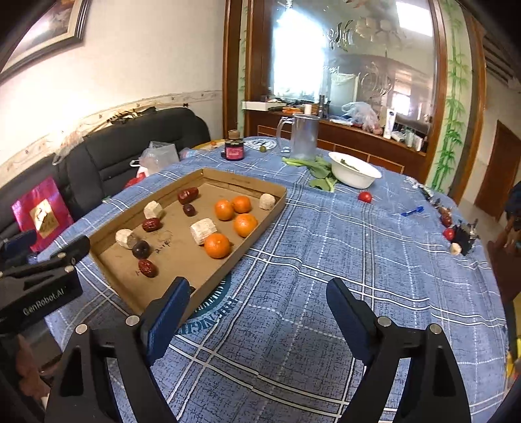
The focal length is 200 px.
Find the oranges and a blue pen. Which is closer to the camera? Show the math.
Oranges: at (217, 246), depth ≈ 25.1 cm
Blue pen: at (412, 211), depth ≈ 38.4 cm
Depths: 25.1 < 38.4
Closer to the camera: oranges
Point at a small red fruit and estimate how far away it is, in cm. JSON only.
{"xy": [365, 197], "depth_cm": 39.7}
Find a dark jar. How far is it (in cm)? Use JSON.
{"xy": [234, 150], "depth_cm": 55.2}
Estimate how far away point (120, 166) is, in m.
0.94
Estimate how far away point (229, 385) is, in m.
0.13
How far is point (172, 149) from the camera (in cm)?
90.0
